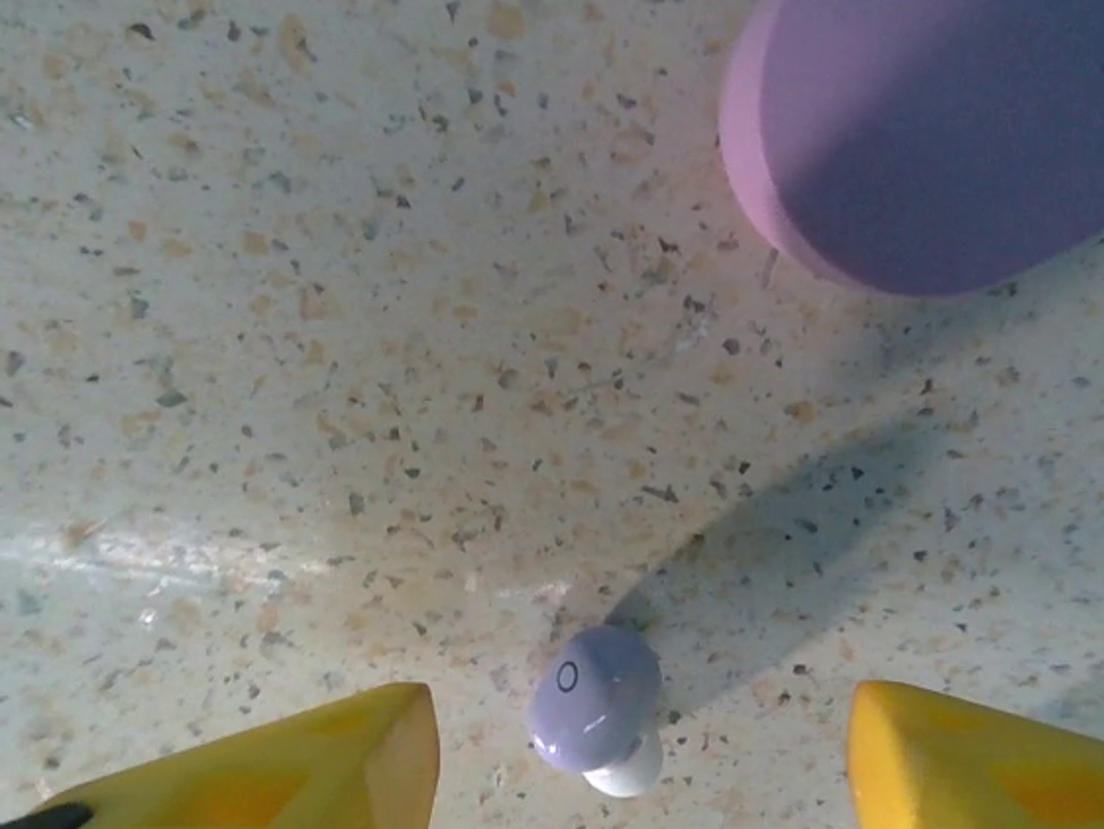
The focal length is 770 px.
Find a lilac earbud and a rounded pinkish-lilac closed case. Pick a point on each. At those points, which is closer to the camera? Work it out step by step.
Lilac earbud: at (596, 702), depth ≈ 10.2 cm
Rounded pinkish-lilac closed case: at (1002, 116), depth ≈ 7.3 cm
Compare the depths: 7.3 < 10.2
Closer to the camera: rounded pinkish-lilac closed case
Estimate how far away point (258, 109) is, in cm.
8.9
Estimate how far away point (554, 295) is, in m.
0.099
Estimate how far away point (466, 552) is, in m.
0.108
